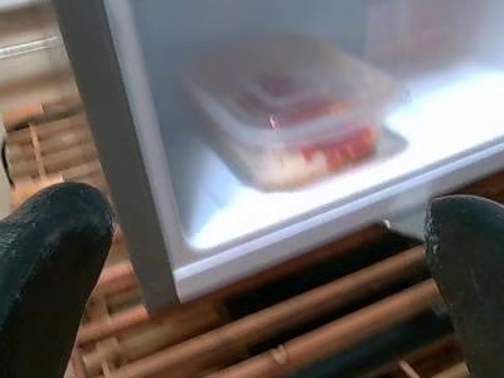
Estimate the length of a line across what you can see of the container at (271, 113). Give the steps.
Actual span ≈ 14.7 cm
Edge pixels: (211, 136), (382, 72)
Apparent span = √((382 - 211)² + (136 - 72)²) = 183 px
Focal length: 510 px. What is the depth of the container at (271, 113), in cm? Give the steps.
Depth = focal length × actual span / apparent span = 510 × 14.7 / 183 = 41.0 cm
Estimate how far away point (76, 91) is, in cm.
25.8
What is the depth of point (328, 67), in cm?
43.5
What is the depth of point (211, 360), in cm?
31.2
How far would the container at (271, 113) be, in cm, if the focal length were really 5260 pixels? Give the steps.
Depth = focal length × actual span / apparent span = 5260 × 14.7 / 183 = 422.5 cm
